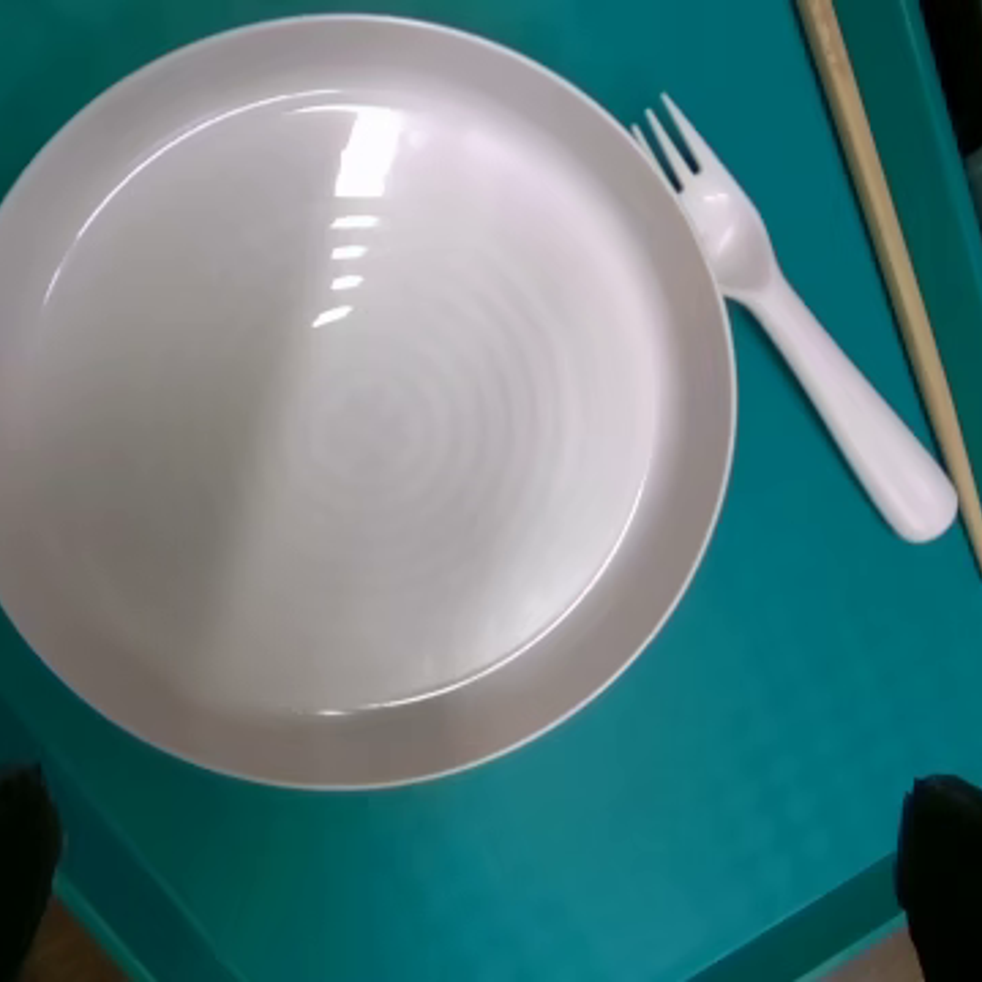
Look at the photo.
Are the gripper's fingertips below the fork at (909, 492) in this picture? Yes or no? yes
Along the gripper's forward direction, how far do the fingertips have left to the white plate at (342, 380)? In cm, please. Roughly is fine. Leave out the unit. 14
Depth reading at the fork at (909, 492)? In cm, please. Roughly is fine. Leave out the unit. 26
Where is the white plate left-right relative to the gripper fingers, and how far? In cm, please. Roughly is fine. 3 to the left
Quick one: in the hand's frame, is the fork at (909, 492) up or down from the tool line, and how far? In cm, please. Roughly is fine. 4 down
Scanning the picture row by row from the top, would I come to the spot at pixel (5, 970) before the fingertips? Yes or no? no
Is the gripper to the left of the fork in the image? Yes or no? yes
